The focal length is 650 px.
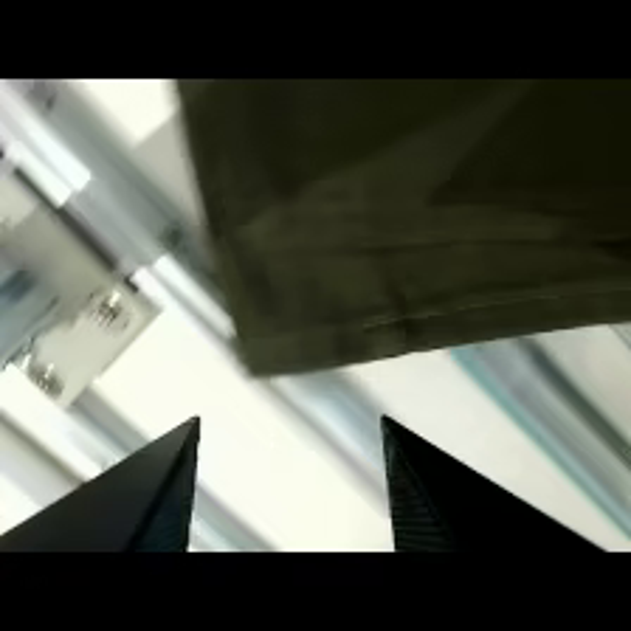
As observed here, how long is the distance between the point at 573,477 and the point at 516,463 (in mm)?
22

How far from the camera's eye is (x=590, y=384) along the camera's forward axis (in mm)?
236

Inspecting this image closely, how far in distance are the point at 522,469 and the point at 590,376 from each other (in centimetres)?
5.7

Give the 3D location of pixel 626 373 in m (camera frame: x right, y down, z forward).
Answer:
(0.124, 0.008, 0.227)

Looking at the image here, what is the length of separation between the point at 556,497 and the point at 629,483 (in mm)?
30

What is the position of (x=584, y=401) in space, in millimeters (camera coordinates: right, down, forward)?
(116, 19, 242)

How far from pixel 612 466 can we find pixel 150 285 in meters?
0.198

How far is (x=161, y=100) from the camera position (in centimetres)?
22.2

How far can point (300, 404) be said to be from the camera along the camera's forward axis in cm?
29.0

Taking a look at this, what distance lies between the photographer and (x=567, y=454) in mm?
259

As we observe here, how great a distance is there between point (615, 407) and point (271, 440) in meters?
0.147

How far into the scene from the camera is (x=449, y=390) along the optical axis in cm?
26.1

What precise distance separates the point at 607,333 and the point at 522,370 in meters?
0.033

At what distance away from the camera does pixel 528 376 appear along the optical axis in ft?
0.799

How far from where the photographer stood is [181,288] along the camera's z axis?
26.6 cm

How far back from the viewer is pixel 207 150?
0.731ft

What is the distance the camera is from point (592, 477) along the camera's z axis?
0.859 feet

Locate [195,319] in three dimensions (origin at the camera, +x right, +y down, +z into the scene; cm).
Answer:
(-3.3, -1.3, 27.4)
